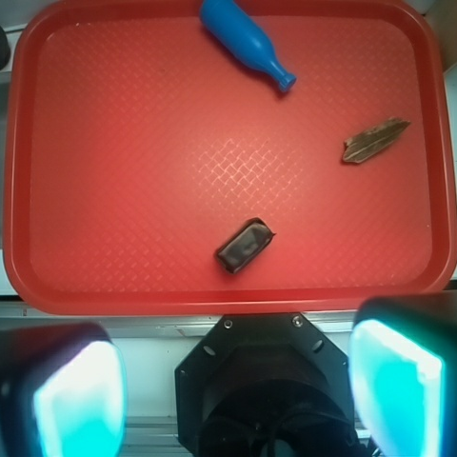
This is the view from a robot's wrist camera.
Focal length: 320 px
For the wood chip seen at column 375, row 142 to get to the black block seen at column 244, row 244, it must be dragged across the image to the left.
Left/right direction to push the red tray seen at column 228, row 298 to the wood chip seen at column 375, row 142: right.
The black block seen at column 244, row 244 is the target; the vertical direction the wood chip seen at column 375, row 142 needs to travel in the image is down.
